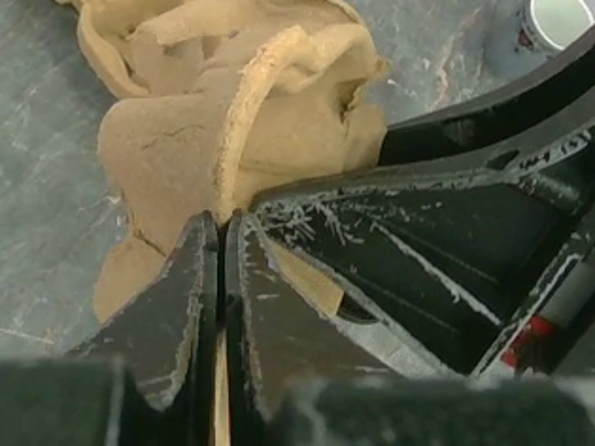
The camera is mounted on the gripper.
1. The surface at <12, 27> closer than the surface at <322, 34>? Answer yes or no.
no
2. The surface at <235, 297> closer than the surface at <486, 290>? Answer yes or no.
yes
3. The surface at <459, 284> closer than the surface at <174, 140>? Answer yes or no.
no
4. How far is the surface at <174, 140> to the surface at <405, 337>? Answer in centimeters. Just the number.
9.6
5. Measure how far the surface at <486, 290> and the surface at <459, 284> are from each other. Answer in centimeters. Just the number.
0.7
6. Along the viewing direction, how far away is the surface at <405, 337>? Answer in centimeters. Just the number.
22.1
